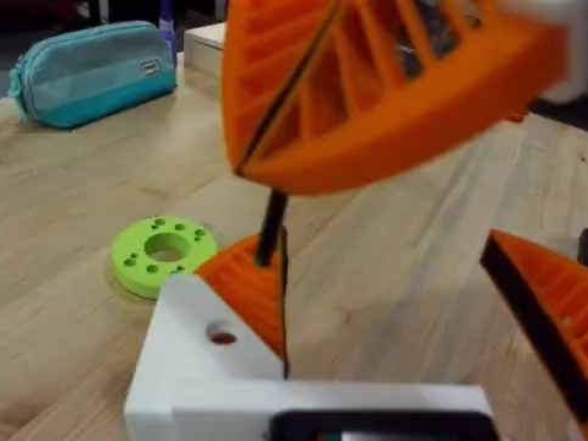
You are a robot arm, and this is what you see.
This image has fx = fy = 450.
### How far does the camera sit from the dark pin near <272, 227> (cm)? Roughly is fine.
about 11 centimeters

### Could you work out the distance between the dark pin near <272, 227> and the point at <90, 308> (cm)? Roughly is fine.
about 28 centimeters

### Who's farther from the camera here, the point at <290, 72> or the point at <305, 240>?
the point at <305, 240>

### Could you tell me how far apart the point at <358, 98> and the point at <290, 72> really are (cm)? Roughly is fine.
about 3 centimeters

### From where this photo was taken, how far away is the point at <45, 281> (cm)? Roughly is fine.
about 35 centimeters

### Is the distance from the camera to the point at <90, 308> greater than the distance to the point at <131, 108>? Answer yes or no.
no

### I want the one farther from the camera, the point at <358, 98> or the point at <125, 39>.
the point at <125, 39>

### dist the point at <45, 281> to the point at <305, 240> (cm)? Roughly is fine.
about 24 centimeters

